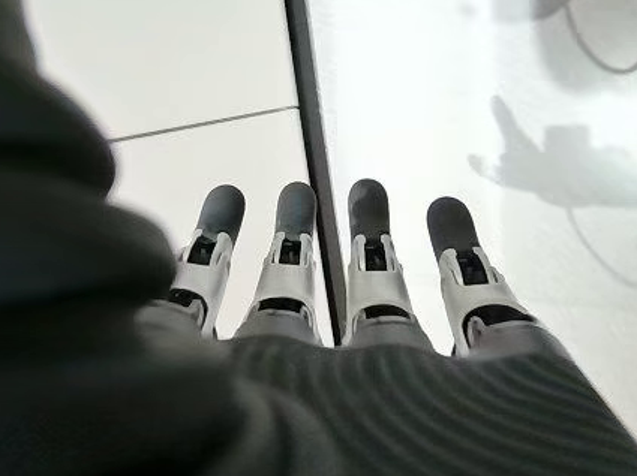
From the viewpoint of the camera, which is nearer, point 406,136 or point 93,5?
point 93,5

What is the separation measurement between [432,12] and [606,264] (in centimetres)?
38.8

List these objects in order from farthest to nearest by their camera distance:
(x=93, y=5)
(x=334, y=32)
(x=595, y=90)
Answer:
(x=334, y=32) → (x=595, y=90) → (x=93, y=5)

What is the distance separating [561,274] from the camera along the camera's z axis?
0.600 m

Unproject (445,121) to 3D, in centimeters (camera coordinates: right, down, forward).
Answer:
(17.6, -16.3, 61.8)

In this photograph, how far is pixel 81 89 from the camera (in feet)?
1.257

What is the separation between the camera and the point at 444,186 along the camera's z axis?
64.8cm

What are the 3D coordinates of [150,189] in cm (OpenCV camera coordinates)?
(-17.4, -5.1, 45.0)

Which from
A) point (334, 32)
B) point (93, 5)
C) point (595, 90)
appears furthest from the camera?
point (334, 32)

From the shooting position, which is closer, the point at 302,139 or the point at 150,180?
the point at 150,180

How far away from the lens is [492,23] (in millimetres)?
547

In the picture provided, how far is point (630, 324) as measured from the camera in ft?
1.905

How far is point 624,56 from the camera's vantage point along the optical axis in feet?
1.597

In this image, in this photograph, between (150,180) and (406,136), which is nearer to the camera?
(150,180)

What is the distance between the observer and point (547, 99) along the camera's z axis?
541mm

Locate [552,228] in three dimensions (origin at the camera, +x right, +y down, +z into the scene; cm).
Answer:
(29.9, -1.4, 58.7)

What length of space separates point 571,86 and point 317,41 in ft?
1.140

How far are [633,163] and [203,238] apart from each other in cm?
56.6

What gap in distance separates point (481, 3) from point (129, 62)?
42.8 cm

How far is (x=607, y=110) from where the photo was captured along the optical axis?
0.512m

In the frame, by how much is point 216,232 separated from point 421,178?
1.905ft

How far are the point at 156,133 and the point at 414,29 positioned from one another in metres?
0.378

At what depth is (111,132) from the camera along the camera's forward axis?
1.347 feet
